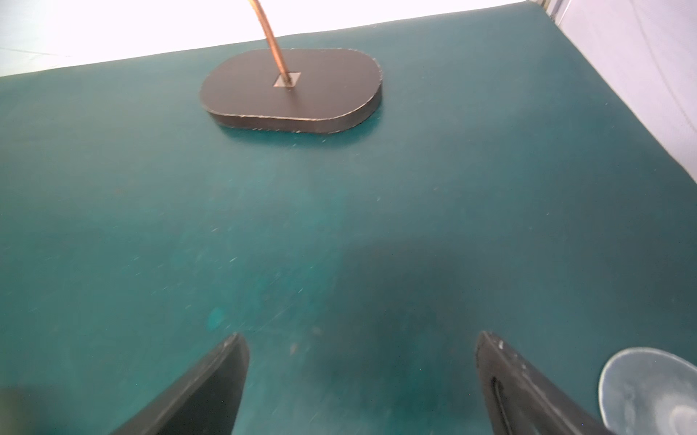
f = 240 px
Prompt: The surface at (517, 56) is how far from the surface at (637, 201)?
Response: 21.1 cm

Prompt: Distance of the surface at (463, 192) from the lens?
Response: 21.8 cm

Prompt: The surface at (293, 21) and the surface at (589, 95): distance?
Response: 41.0 cm

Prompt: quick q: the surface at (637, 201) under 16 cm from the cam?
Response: No

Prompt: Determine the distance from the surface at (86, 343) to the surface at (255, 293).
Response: 12.4 cm

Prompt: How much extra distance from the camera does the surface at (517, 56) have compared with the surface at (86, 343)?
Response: 13.1 cm

